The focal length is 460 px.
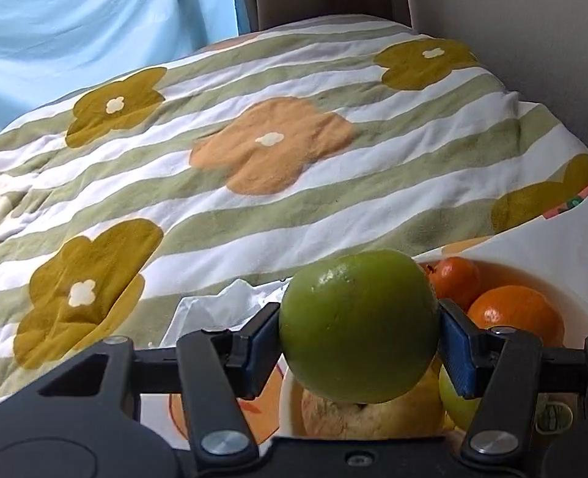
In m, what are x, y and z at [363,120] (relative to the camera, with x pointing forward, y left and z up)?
(0.815, -0.127, 0.219)

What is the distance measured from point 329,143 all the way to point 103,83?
721mm

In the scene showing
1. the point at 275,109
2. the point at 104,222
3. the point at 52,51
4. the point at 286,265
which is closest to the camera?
the point at 286,265

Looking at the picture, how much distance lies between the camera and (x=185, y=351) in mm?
103

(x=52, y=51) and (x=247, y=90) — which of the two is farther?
(x=52, y=51)

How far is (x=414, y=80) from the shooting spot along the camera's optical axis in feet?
2.85

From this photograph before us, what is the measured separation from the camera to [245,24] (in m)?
1.39

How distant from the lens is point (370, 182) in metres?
0.70

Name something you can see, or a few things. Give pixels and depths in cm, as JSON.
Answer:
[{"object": "green fruit", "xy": [359, 325], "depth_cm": 12.4}]

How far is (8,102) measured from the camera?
50.54 inches

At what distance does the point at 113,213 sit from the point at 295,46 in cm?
61.1

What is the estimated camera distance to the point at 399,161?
71.8cm

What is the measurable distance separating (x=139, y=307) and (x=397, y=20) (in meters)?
1.21

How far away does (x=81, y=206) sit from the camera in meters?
0.79

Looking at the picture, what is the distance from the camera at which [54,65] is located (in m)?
1.28

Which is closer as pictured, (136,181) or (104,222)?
(104,222)

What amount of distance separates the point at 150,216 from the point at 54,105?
0.65 metres

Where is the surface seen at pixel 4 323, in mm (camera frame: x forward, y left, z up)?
(644, 490, -147)
